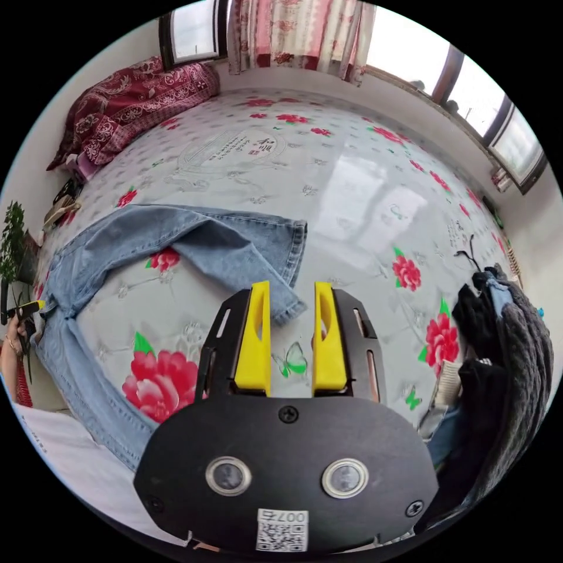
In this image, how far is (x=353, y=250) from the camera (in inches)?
12.81

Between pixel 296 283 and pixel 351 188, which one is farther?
pixel 351 188

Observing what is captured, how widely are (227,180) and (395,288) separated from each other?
479 millimetres

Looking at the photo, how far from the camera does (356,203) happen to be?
0.370 m

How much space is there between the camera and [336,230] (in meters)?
0.337

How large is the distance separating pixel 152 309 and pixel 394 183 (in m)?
0.768

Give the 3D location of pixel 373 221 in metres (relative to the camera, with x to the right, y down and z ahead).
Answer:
(0.222, -0.165, 0.356)

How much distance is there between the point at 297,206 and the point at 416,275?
1.066 ft

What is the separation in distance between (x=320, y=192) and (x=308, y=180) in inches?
2.07

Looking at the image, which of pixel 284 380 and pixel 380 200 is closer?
pixel 284 380

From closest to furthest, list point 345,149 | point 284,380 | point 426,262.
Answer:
point 284,380 → point 426,262 → point 345,149

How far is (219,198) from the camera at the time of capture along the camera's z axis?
0.347m

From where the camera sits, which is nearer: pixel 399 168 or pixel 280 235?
pixel 280 235

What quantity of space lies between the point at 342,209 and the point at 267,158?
27.8 centimetres

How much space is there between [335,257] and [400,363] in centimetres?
25.4

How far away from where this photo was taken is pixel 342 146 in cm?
46.6

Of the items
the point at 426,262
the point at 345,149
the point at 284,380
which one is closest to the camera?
the point at 284,380

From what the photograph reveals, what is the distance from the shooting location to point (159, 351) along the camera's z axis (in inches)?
9.43

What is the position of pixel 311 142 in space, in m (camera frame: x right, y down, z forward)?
(0.100, -0.526, 0.457)

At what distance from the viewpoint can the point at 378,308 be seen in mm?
291

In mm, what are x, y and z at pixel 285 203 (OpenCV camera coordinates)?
(6, -194, 350)

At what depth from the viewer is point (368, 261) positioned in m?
0.320

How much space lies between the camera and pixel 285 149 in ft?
1.403
